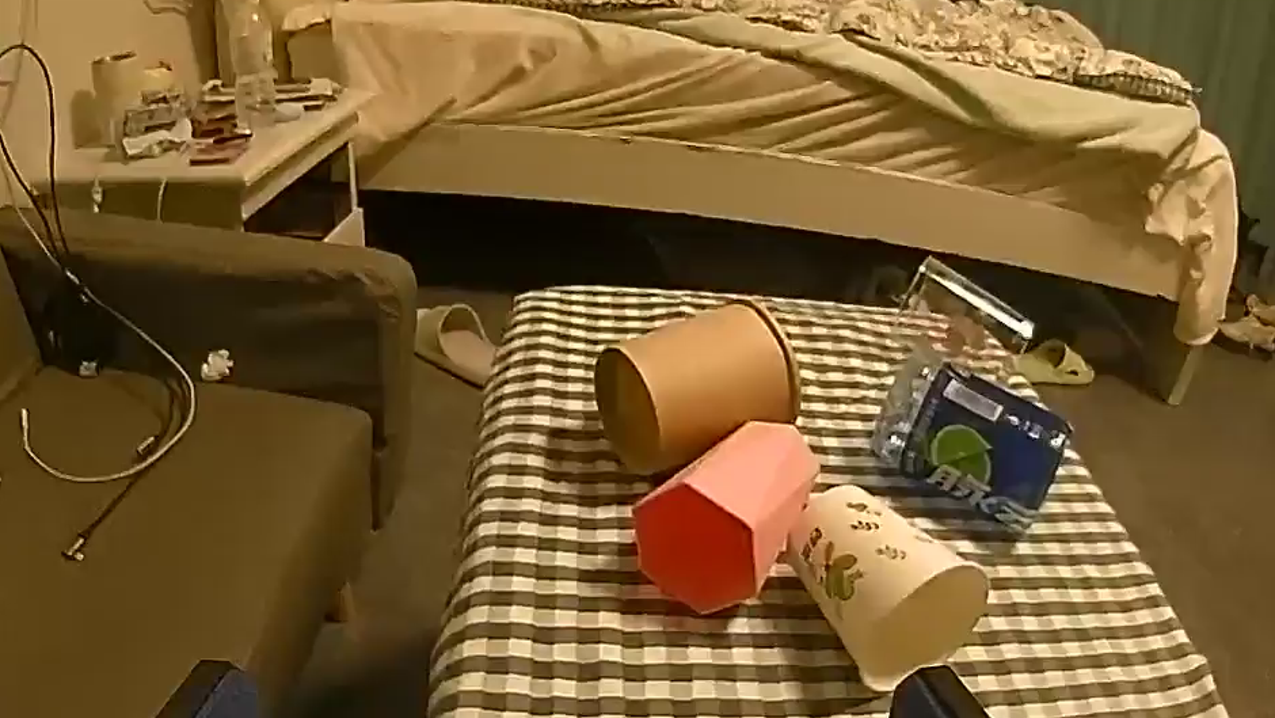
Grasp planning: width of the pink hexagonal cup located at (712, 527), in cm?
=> Something like 5.9 centimeters.
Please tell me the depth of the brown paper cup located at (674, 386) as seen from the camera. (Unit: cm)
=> It's about 42.6 centimeters away.
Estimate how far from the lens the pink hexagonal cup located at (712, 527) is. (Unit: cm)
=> It's 36.3 centimeters away.
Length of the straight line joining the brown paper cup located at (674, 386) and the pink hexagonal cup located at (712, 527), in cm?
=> Estimated: 9.2 centimeters.
